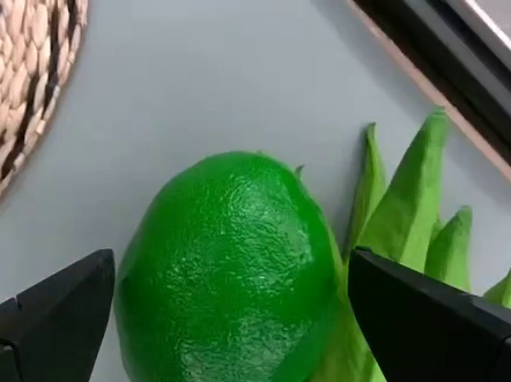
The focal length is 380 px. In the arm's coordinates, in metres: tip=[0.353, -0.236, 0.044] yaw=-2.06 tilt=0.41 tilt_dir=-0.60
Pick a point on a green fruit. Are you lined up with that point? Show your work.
Green fruit: pixel (229, 283)
Spot straight below the gripper: (239, 267)
Error right in the picture ≈ -0.004 m
Error up in the picture ≈ -0.003 m
Picture right, in the arm's axes = (cos(yaw), sin(yaw)) = (cos(-2.06), sin(-2.06)) = (-0.470, -0.883)
Picture up, in the arm's axes = (-sin(yaw), cos(yaw)) = (0.883, -0.470)
Move = error right × picture right + error up × picture up = -0.004 × (-0.470, -0.883) + (-0.003) × (0.883, -0.470) = (-0.001, 0.005) m
New position = tip + move = (0.353, -0.236) + (-0.001, 0.005) = (0.352, -0.231) m
Distance to move = √((-0.001)² + 0.005²) = 0.005 m
Lined up (within 0.02 m)? 0.005 < 0.02, so yes
